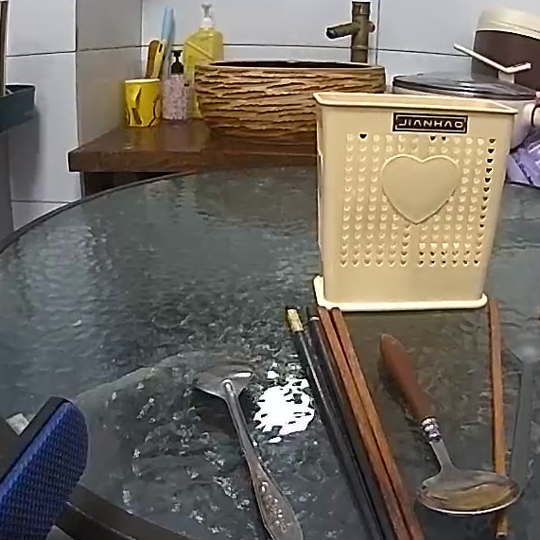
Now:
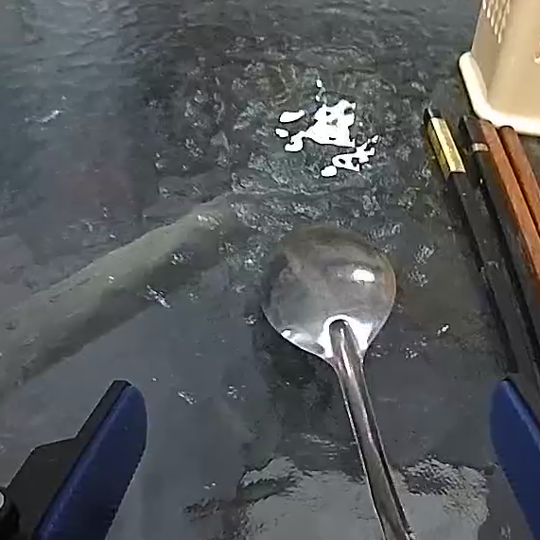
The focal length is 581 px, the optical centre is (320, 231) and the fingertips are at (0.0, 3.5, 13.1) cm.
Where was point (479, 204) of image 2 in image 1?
[309, 343]
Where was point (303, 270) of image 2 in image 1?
[210, 375]
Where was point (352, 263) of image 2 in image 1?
[239, 371]
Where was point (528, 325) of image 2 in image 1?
[330, 385]
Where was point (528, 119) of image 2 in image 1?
[350, 302]
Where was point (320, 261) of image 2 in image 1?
[220, 371]
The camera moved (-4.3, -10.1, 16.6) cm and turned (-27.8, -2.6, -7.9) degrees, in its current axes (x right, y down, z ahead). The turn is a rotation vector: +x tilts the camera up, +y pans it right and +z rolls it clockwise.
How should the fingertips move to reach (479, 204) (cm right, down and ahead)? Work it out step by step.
Match in image 1: (309, 343)
Lens distortion: small
Without the rotation = (309, 343) rotated by (27.8, 2.6, 7.9) degrees = (340, 55)
Parallax in y = 55 - 204 = -149 px
Pixels from centre = 55 - 231 = -176 px
Depth = (focal length * move down - pixels from centre * move ahead) / parallax = (581 * (-10.1) - (-176) * 16.6) / (-149) = (-5868.1 - (-2921.6)) / (-149) = -2946.5 / (-149) = 19.8 cm
Right of the camera = (x - centre x) * depth / focal length = (479 - 320) * 19.8 / 581 = 5.4 cm
Down from the camera = (y - centre y) * depth / focal length = (204 - 231) * 19.8 / 581 = -0.9 cm
From the fingertips = (right, down, depth) - fingertips = (5.4, -0.9, 19.8) - (0.0, 3.5, 13.1) = (5.4, -4.4, 6.7) cm
Would closing now pinch that exact spot? no
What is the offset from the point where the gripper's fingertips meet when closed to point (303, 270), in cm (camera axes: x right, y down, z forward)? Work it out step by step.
Match in image 1: (210, 375)
Lens distortion: small
Without the rotation = (210, 375) rotated by (27.8, 2.6, 7.9) degrees = (238, 73)
Parallax in y = 73 - 270 = -197 px
Pixels from centre = 73 - 231 = -158 px
Depth = (focal length * move down - pixels from centre * move ahead) / parallax = (581 * (-10.1) - (-158) * 16.6) / (-197) = (-5868.1 - (-2622.8)) / (-197) = -3245.3 / (-197) = 16.5 cm
Right of the camera = (x - centre x) * depth / focal length = (303 - 320) * 16.5 / 581 = -0.5 cm
Down from the camera = (y - centre y) * depth / focal length = (270 - 231) * 16.5 / 581 = 1.1 cm
From the fingertips = (right, down, depth) - fingertips = (-0.5, 1.1, 16.5) - (0.0, 3.5, 13.1) = (-0.5, -2.4, 3.4) cm
Would closing now pinch that exact spot? no
